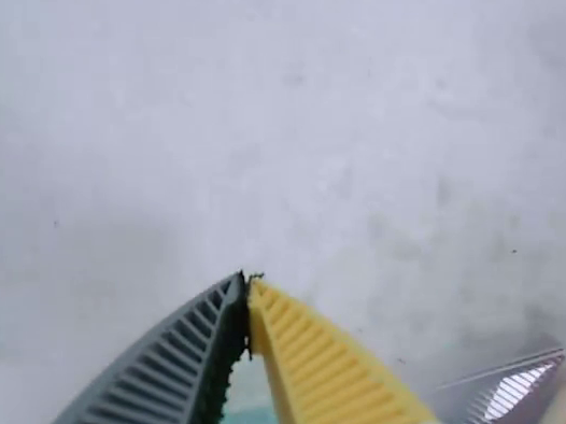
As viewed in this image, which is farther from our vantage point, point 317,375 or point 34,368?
point 34,368

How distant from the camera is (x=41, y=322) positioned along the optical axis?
0.187 metres

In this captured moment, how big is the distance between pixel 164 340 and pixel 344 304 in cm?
10.6

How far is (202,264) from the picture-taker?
7.57 inches

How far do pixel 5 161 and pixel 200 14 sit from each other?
9.5cm

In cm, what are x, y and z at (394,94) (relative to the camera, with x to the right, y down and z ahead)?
(4.6, -4.8, 19.9)

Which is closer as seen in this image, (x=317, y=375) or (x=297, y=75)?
(x=317, y=375)

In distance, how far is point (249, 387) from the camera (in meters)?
0.190

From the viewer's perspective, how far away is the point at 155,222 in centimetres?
19.1

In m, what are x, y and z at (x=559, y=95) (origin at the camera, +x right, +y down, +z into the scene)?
(0.115, -0.049, 0.204)

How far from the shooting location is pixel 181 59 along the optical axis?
19.3cm

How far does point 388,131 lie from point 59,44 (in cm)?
13.4

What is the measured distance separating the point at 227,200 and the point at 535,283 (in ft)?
0.431

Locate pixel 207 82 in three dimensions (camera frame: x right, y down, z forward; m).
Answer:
(-0.030, -0.052, 0.194)

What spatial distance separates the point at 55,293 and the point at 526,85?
0.679 ft

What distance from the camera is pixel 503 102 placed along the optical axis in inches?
7.96

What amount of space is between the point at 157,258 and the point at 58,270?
38 millimetres

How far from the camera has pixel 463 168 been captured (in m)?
0.201

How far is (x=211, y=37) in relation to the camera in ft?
0.638

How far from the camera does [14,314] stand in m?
0.186
